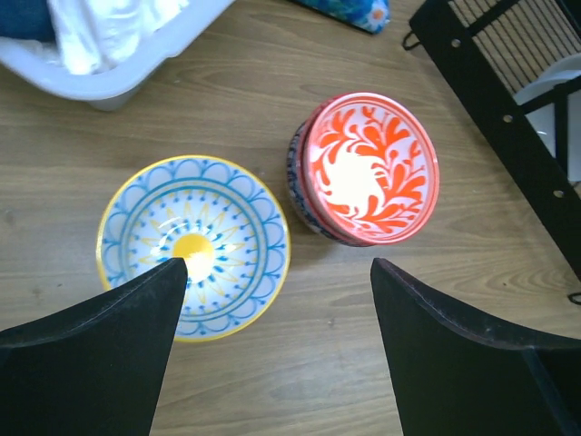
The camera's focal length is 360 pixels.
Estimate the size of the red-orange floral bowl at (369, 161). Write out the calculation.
Physical size ≈ 11.4 cm
Edges: (370, 93), (370, 243)
Size in pixels = 243 - 93 = 150 px
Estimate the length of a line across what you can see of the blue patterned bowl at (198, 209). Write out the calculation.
Physical size ≈ 12.0 cm
Edges: (120, 188), (273, 299)
Size in pixels = sqrt((273 - 120)^2 + (299 - 188)^2) = 189 px
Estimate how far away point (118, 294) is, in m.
0.103
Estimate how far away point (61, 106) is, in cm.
28.2
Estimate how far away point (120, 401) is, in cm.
9.5
